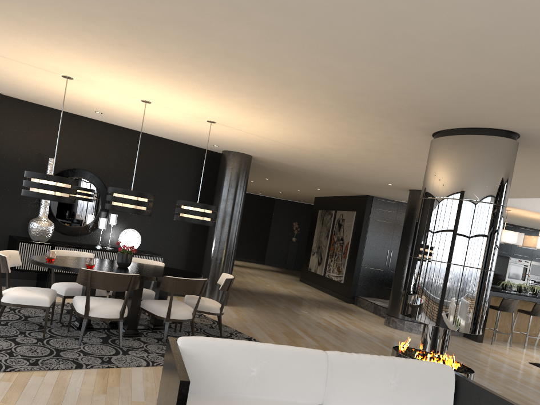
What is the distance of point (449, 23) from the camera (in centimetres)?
273

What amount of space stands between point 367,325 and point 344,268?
355 centimetres

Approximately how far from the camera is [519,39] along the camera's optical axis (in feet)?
9.10

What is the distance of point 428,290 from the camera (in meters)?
4.71

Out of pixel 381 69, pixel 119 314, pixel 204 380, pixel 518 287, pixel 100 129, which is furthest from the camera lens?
pixel 518 287

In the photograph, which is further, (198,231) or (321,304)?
(321,304)

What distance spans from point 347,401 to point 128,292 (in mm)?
2875

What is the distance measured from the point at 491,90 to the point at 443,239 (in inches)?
60.9

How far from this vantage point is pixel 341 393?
10.3 feet

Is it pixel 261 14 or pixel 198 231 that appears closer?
pixel 261 14

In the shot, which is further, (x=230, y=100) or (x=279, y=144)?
(x=279, y=144)

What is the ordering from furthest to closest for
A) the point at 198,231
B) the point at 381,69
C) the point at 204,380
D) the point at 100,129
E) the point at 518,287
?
1. the point at 518,287
2. the point at 198,231
3. the point at 100,129
4. the point at 381,69
5. the point at 204,380

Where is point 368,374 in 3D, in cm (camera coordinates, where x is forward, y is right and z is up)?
(321, 64, -112)

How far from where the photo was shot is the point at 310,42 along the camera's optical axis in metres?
3.33

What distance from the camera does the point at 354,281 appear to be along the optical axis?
12.5m

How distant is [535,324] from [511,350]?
1.75 m

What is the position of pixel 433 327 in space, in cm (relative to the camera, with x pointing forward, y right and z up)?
(478, 157, -120)

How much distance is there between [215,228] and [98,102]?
3.14 m

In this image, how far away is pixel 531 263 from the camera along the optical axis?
13844mm

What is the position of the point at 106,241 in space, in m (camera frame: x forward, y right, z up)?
(8.27, -2.69, -0.65)

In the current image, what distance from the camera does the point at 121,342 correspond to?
5.19 meters

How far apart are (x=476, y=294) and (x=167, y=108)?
159 inches

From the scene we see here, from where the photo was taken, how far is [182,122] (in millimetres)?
7012
